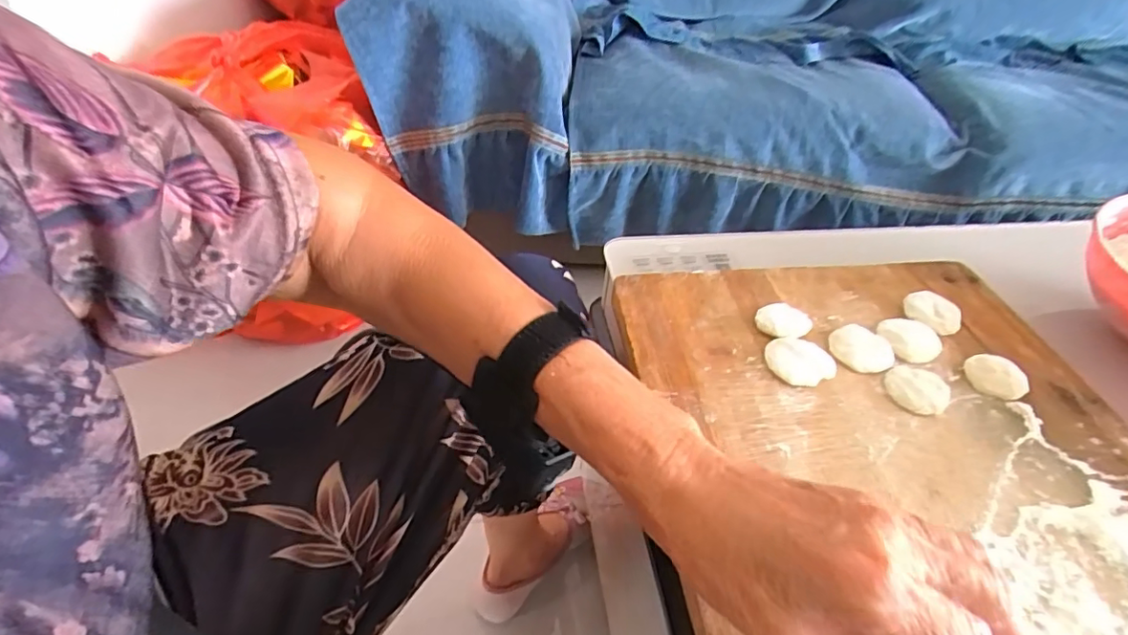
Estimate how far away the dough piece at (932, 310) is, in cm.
41.4
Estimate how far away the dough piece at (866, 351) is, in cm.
38.4
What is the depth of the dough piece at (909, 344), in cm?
39.4
